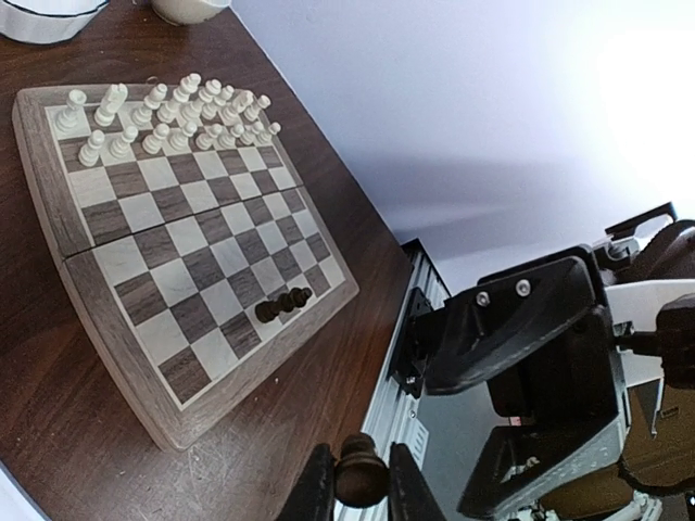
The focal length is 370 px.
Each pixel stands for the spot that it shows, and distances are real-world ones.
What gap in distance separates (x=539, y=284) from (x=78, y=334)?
26.2cm

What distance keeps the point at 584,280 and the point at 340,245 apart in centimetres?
37.8

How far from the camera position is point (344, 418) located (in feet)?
1.20

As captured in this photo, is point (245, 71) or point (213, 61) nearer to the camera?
point (213, 61)

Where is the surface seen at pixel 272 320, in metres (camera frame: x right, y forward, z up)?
(-0.072, 0.298, -0.041)

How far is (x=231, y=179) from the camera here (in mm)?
325

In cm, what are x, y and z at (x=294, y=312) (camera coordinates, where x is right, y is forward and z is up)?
(-5.8, 33.4, -3.7)

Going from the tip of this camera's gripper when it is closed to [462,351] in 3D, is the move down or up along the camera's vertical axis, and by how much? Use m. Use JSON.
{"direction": "up", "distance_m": 0.025}

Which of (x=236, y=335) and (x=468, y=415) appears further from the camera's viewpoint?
(x=468, y=415)

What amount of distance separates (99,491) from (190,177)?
0.822 feet

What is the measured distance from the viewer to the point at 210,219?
289 millimetres

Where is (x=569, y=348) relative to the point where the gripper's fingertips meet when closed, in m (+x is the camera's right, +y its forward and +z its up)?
(0.096, 0.052, 0.018)

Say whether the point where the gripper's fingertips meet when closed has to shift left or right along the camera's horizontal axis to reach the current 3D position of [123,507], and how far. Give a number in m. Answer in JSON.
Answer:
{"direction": "left", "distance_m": 0.148}

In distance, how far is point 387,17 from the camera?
501 mm

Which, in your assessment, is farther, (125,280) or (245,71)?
(245,71)

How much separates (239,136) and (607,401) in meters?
0.38

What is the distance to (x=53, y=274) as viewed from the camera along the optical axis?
185 mm

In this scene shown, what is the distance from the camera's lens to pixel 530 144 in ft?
1.79

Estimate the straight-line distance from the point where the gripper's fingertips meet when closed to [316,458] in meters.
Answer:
0.02

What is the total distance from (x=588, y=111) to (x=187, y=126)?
58.3cm

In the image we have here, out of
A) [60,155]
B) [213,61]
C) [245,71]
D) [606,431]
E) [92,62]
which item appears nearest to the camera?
[606,431]

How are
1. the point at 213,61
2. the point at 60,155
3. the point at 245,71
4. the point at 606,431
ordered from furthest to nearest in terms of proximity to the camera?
the point at 245,71 > the point at 213,61 > the point at 60,155 > the point at 606,431

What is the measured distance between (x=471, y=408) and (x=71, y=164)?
2.286 feet

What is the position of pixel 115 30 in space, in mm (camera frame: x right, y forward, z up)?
(-265, 280, 264)

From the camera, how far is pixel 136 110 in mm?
254

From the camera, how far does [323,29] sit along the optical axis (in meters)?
0.54

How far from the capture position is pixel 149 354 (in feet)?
0.67
